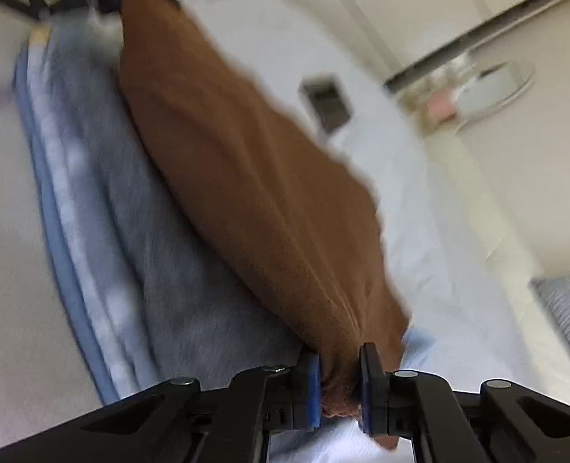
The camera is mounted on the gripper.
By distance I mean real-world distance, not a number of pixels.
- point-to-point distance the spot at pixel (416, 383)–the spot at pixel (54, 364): 13 centimetres
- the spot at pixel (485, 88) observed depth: 175 centimetres
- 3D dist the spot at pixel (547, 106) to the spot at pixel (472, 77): 55 centimetres
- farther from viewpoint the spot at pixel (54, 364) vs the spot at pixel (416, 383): The spot at pixel (54, 364)
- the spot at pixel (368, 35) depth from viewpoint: 207 centimetres
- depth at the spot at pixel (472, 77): 187 centimetres
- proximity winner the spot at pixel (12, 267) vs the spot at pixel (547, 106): The spot at pixel (12, 267)
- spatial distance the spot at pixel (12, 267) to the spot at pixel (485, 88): 203 centimetres
